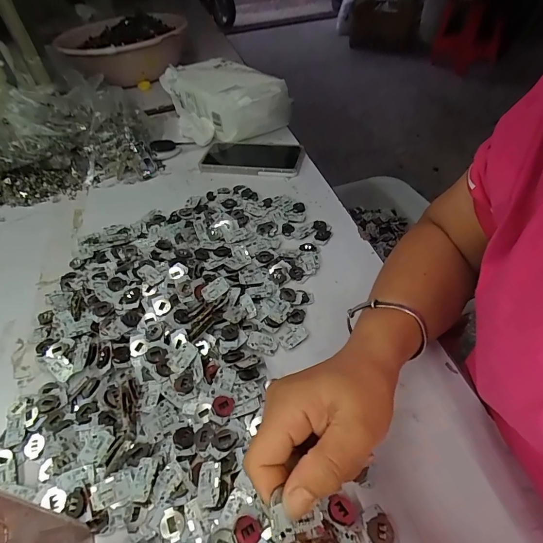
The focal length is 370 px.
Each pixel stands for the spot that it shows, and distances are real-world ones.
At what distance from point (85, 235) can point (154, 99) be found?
1.543ft

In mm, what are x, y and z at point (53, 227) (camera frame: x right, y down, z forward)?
(-321, -65, 538)

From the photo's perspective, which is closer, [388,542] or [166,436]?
[388,542]

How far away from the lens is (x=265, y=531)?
0.25 metres

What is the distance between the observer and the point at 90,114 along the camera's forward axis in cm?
63.9

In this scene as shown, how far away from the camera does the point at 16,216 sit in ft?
1.87

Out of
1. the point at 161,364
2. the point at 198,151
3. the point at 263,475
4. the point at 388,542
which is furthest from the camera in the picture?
the point at 198,151

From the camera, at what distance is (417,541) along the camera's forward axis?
0.26 meters

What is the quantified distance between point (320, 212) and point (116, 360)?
317 millimetres

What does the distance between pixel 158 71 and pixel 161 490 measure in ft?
3.17

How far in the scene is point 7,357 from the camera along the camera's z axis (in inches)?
15.41

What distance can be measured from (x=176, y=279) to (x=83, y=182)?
0.34 metres

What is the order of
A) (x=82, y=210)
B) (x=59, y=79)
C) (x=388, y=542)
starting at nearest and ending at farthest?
(x=388, y=542) → (x=82, y=210) → (x=59, y=79)

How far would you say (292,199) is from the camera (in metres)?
0.52

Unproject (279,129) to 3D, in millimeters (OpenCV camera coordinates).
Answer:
(16, -265, 683)

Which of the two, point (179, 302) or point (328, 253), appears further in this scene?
point (328, 253)

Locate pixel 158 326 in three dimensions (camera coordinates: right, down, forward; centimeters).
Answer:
(-11.7, 5.7, 37.8)

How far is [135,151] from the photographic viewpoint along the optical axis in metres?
0.64

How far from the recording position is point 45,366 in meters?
0.37

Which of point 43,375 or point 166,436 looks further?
point 43,375

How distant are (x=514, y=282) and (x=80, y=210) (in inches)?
22.44

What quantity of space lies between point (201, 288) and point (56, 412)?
0.18m

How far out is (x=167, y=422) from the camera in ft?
1.03
